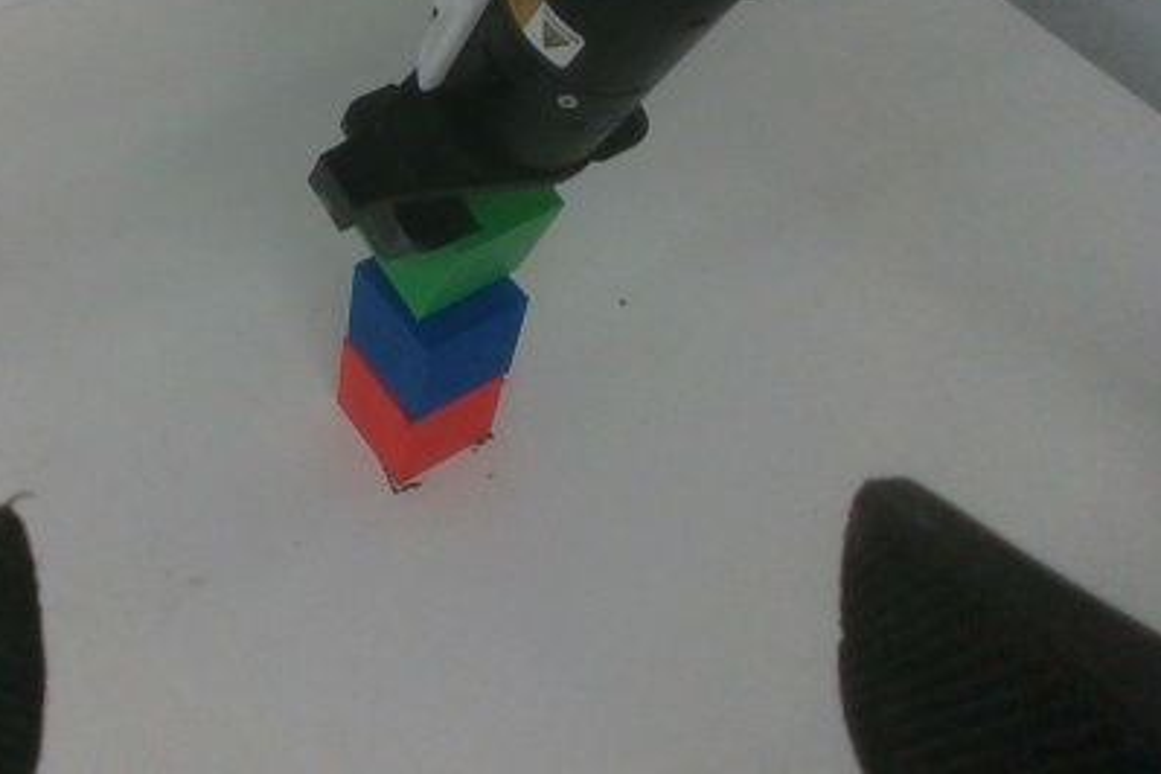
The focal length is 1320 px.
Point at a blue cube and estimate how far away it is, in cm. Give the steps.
Pixel: (440, 353)
Edge pixels: (349, 334), (511, 355)
Span in the image = sqrt((511 - 349)^2 + (355 - 334)^2) = 163 px
True span ≈ 6.6 cm
Distance = focal length * true span / span in the image = 1320 * 6.6 / 163 = 53.4 cm
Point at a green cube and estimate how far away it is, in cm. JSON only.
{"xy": [435, 277], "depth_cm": 46.7}
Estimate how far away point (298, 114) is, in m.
0.710
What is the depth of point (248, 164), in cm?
68.4
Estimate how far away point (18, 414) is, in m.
0.579
